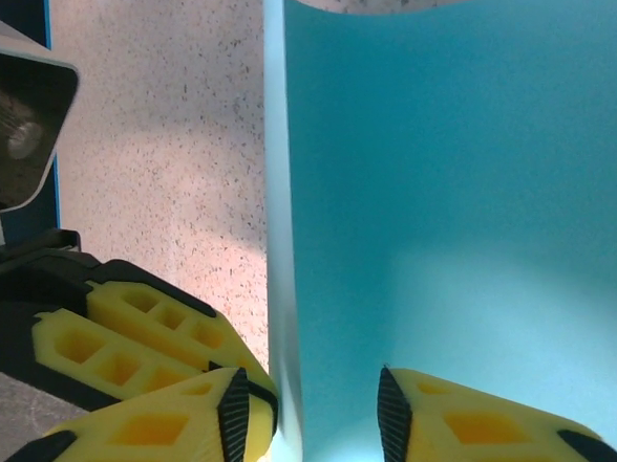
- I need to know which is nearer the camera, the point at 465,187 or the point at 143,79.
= point at 465,187
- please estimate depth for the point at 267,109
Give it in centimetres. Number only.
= 20.4
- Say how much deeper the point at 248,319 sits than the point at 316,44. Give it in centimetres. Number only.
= 6.0
